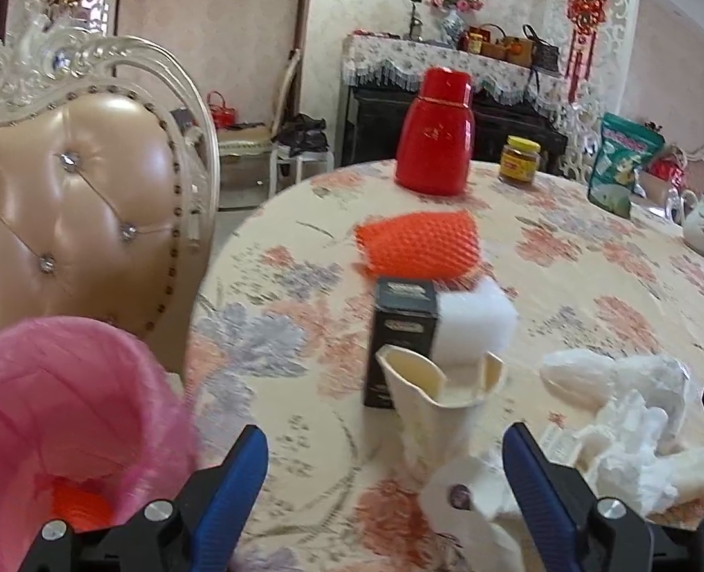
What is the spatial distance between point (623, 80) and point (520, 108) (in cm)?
79.8

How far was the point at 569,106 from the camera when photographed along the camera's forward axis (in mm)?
2384

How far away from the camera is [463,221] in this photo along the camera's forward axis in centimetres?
40.1

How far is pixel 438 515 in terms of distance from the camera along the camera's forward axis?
0.17m

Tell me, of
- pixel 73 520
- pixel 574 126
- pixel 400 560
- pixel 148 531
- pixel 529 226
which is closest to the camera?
pixel 148 531

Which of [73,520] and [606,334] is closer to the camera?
[73,520]

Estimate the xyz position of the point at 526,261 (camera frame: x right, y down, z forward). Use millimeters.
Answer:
(233, -37, 499)

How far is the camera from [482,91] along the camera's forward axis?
91.77 inches

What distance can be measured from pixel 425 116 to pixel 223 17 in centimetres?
359.9

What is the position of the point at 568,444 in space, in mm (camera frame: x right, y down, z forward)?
(143, 103, 220)

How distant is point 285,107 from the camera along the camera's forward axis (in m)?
2.68

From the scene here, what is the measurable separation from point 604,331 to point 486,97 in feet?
8.10

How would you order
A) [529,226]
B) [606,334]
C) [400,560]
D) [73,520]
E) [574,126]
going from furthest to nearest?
1. [574,126]
2. [529,226]
3. [606,334]
4. [73,520]
5. [400,560]

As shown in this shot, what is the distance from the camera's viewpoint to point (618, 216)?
31.25 inches

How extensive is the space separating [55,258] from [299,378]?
0.36 meters

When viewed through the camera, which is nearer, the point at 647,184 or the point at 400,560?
the point at 400,560

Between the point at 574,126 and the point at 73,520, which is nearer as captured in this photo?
the point at 73,520

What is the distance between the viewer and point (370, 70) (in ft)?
7.11

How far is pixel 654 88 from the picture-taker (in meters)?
2.81

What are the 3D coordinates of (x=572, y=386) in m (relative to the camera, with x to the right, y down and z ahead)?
(0.177, 0.078, 0.277)

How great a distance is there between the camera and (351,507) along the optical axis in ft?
0.65

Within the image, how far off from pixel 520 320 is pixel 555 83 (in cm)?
279.3

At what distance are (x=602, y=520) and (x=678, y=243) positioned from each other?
102.1cm
